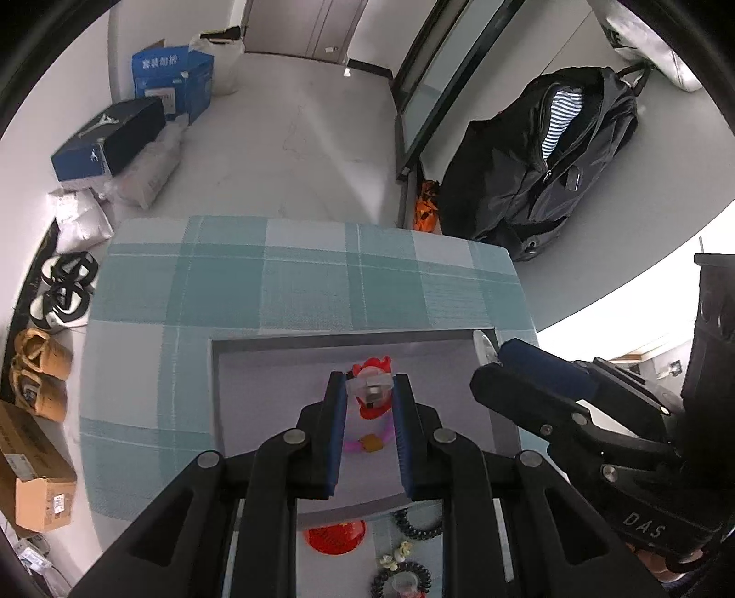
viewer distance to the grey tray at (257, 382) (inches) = 6.9
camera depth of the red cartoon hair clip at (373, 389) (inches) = 4.8
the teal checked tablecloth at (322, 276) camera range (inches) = 9.0
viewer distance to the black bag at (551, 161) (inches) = 12.3
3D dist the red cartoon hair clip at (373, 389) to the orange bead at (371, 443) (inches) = 2.7
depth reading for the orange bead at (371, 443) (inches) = 6.7
